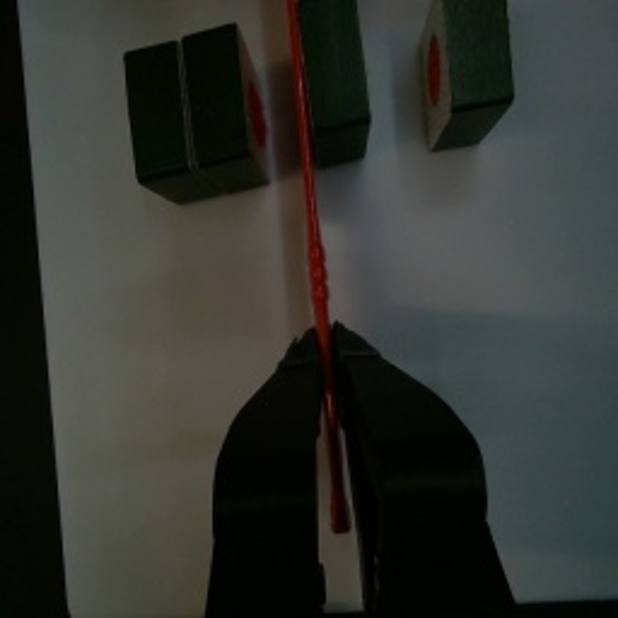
How far off is point (474, 196) from whoever took this picture?
0.16 metres
Q: distance between point (474, 196) and point (264, 39)?
0.10 metres
Range to point (578, 368)?
0.16 metres
